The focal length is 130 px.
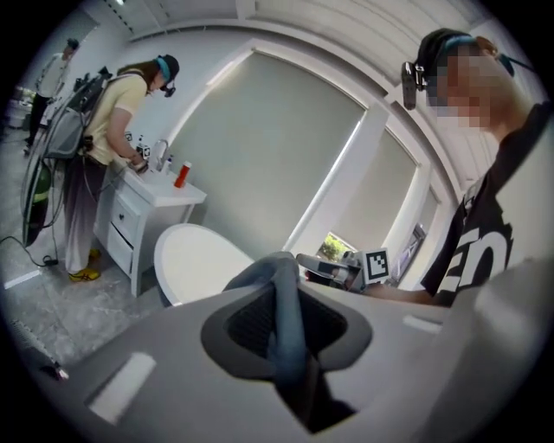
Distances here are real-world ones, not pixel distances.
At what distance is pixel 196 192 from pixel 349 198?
1.234 metres

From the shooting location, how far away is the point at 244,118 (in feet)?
3.351

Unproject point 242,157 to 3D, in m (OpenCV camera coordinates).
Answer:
(-0.318, -0.556, 1.068)

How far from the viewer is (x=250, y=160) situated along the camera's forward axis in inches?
42.29

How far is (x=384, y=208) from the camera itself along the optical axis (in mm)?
1158

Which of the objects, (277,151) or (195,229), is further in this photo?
(277,151)

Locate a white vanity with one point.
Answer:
(146, 203)

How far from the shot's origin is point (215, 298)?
7.2 centimetres

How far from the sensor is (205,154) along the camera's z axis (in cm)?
104.8

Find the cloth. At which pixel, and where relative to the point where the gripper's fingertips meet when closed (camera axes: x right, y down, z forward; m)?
(281, 320), offset (-0.006, 0.016, -0.034)

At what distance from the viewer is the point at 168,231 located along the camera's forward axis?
51.3 centimetres

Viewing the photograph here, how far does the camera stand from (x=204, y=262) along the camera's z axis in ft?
2.580

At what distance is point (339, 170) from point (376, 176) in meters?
0.521

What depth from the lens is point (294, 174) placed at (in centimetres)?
110.5

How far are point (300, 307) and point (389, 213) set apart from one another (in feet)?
5.271

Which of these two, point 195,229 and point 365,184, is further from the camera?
point 365,184

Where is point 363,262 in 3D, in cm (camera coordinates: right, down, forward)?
(16.6, 8.4, 22.1)

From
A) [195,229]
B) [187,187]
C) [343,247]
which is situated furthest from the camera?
[343,247]

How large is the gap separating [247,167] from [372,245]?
4.827 feet
